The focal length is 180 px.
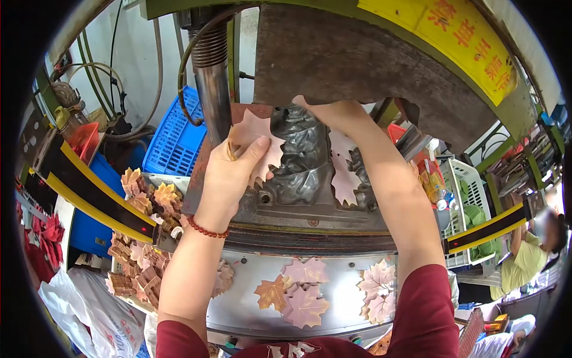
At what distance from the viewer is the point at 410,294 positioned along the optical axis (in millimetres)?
167

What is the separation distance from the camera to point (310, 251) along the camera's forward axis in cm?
35.5

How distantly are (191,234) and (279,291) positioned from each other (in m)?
0.250

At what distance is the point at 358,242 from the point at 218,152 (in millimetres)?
322

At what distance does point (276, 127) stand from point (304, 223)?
0.182 meters

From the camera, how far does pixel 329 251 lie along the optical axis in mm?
361

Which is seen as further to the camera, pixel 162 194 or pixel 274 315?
pixel 162 194

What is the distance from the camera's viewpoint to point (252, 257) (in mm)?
372

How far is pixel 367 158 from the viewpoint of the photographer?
0.234 m

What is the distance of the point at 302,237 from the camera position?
0.351 m

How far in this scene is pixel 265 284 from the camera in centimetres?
34.6

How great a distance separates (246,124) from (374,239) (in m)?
0.342

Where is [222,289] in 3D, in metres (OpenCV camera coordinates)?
(-0.140, 0.199, 0.284)

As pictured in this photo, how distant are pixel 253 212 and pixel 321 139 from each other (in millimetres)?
168

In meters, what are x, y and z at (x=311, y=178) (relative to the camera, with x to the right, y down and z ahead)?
(0.024, -0.007, 0.282)

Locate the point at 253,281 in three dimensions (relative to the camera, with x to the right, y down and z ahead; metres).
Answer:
(-0.091, 0.209, 0.346)

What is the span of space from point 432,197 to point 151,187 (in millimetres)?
940

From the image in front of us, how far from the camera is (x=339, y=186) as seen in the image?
0.906 feet

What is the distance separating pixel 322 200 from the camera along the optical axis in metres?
0.259
